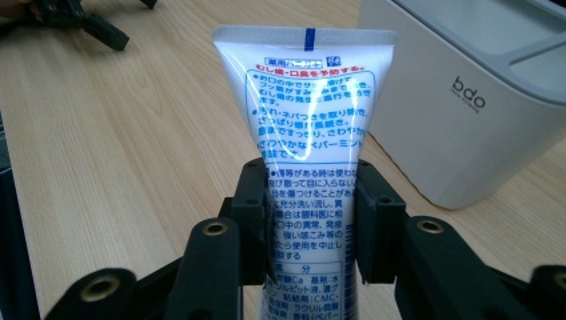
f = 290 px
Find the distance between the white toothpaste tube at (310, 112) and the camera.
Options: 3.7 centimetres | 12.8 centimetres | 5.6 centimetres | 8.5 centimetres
8.5 centimetres
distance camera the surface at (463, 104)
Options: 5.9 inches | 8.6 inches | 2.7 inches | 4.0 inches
5.9 inches
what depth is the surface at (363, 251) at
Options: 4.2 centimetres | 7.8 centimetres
7.8 centimetres
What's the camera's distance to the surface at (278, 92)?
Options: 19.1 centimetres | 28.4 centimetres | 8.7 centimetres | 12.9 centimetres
8.7 centimetres
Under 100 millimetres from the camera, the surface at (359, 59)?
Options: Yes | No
Yes
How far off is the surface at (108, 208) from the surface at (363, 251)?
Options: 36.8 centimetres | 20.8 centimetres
20.8 centimetres
